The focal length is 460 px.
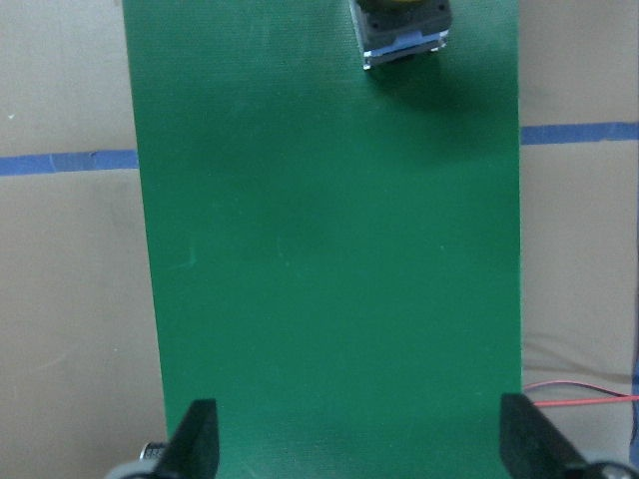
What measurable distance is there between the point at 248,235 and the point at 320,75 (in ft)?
0.22

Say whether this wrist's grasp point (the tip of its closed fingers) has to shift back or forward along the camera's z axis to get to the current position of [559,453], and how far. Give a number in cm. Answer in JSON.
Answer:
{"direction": "back", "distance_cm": 5.0}

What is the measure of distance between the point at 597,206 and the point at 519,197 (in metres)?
0.10

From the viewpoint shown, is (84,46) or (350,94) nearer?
(350,94)

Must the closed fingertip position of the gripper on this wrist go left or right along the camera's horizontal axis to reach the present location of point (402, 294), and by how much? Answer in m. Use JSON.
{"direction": "right", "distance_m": 0.021}

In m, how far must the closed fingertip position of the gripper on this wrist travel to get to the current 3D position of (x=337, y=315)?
0.04

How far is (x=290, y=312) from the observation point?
188mm

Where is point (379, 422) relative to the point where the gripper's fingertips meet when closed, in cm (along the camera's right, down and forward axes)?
(1.3, 1.9, 3.4)

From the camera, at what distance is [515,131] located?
0.18 m

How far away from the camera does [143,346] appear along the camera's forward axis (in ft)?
0.87

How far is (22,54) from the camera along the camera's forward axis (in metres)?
0.25

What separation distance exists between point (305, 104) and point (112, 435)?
8.85 inches

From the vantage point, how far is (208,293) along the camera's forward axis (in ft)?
0.61

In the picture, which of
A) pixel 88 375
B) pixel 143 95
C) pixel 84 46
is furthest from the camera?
pixel 88 375

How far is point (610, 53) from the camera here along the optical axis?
245 millimetres

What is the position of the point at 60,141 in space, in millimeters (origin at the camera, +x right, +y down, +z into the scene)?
(-142, -53, 251)

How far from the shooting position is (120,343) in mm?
266

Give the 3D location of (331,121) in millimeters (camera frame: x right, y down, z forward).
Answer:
(4, -46, 179)

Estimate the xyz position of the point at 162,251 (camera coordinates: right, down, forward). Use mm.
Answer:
(-63, 5, 183)

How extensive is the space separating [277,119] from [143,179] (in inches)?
2.23

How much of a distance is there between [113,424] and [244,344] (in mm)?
139

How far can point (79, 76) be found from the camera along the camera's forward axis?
0.811 ft

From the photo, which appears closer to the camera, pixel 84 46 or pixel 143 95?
pixel 143 95

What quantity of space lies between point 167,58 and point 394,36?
0.09m

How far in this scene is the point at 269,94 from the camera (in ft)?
0.58

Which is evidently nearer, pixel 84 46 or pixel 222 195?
pixel 222 195

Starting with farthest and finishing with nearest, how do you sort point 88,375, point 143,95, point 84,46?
1. point 88,375
2. point 84,46
3. point 143,95
